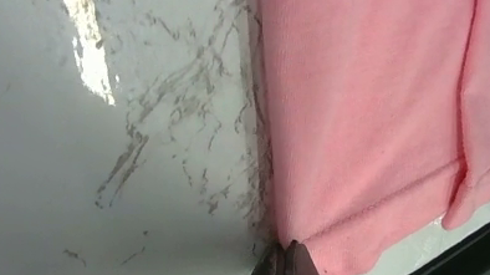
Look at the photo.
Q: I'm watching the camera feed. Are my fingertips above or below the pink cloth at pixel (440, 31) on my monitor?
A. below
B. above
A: A
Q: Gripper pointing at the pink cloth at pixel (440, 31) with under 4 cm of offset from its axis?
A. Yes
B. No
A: B
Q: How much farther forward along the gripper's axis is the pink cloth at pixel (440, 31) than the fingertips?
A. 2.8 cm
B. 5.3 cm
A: B
